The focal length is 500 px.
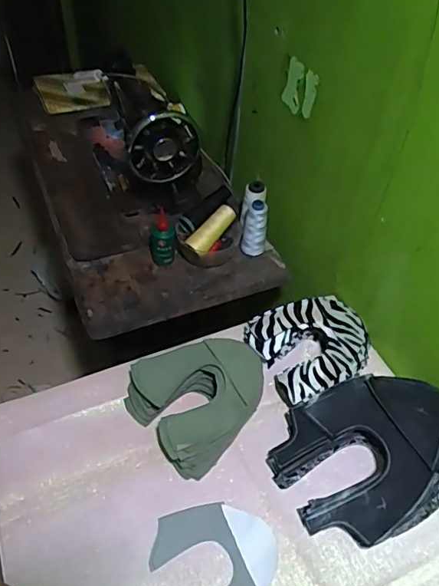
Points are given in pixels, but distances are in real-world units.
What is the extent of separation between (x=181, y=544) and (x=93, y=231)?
0.65 m

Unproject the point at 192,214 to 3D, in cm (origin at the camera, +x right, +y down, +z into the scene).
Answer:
(-5.1, -14.9, 95.3)

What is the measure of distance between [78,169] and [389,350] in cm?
78.2

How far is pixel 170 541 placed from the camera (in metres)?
0.63

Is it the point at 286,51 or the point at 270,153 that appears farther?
the point at 270,153

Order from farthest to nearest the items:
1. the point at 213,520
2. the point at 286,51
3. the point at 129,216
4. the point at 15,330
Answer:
the point at 15,330
the point at 129,216
the point at 286,51
the point at 213,520

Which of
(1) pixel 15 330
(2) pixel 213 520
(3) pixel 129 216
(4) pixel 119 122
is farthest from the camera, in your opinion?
(1) pixel 15 330

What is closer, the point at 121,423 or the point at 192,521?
the point at 192,521

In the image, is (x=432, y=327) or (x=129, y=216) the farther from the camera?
(x=129, y=216)

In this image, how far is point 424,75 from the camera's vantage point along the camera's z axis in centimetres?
61.8

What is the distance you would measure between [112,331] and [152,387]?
0.19m

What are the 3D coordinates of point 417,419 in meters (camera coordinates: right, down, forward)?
(0.260, 0.166, 0.657)

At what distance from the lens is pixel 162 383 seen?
724 millimetres

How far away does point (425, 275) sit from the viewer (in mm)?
686

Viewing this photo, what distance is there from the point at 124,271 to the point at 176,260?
3.97 inches

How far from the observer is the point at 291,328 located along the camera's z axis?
2.601 ft

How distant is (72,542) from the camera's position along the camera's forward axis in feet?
2.05

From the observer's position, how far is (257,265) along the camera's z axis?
999mm

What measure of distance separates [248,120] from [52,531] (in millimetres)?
821

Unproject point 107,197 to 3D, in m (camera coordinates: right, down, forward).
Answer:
(-0.239, -0.204, 1.080)

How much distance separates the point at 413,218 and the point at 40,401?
1.942 feet

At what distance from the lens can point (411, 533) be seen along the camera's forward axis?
645 millimetres

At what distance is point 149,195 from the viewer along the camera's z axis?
3.412 ft
